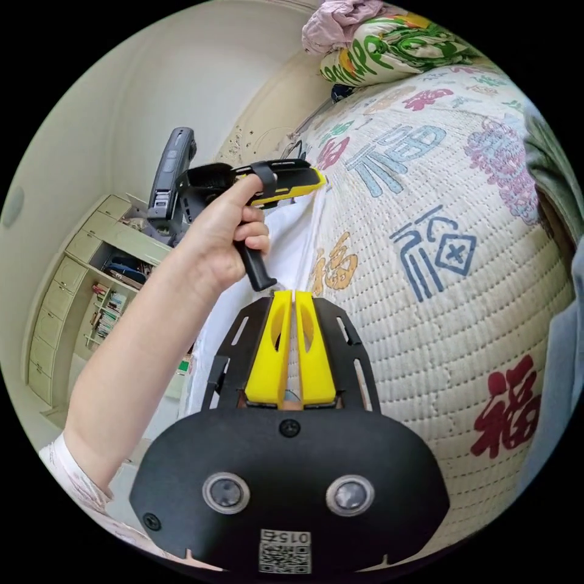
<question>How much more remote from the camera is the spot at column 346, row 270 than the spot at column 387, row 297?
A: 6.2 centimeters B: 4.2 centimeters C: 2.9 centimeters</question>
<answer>A</answer>
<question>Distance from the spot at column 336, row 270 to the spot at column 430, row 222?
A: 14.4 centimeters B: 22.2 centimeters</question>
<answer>A</answer>
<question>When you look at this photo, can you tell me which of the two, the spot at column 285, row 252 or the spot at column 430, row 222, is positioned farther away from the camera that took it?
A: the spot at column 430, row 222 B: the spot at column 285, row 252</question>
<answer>B</answer>
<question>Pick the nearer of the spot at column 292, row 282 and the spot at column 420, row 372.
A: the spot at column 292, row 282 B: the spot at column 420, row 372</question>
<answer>B</answer>
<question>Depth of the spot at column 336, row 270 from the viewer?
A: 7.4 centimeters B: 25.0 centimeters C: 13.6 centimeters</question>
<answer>B</answer>
